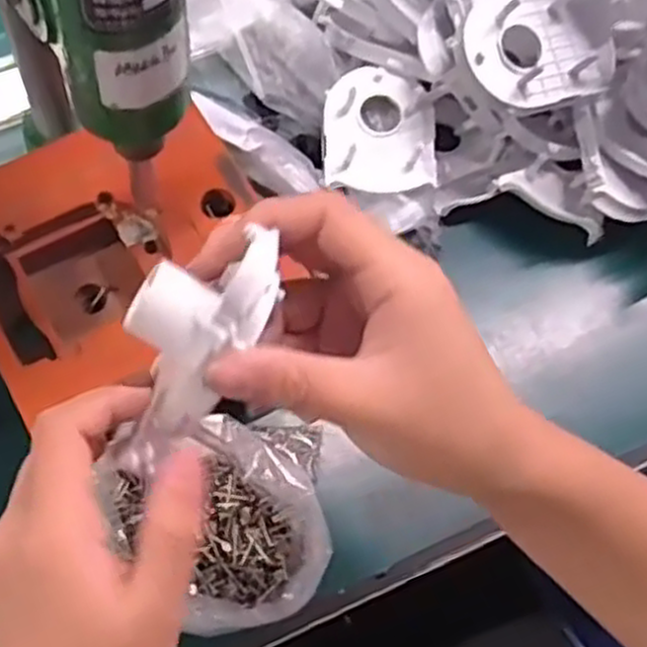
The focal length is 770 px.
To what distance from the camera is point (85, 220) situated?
38.7cm

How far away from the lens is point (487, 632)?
0.535 meters

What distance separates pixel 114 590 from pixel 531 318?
1.031 ft

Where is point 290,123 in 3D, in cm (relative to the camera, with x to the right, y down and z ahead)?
(-2.3, -12.2, 49.2)

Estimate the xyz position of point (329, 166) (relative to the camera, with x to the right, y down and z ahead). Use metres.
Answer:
(0.001, -0.089, 0.459)

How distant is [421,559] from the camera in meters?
0.389

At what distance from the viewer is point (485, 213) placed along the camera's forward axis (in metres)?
0.482

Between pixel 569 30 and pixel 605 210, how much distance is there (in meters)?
0.098

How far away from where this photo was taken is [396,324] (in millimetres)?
253

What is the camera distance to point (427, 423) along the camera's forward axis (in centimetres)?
25.3

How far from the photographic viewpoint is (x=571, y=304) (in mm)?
474

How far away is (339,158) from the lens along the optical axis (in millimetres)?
458

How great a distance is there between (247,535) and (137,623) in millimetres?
143

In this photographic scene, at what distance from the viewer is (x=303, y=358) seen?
0.241 meters

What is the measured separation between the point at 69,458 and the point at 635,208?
364 mm

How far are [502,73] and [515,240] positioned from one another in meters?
0.100

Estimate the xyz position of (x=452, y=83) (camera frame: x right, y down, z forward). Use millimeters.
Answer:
(68, -130, 450)
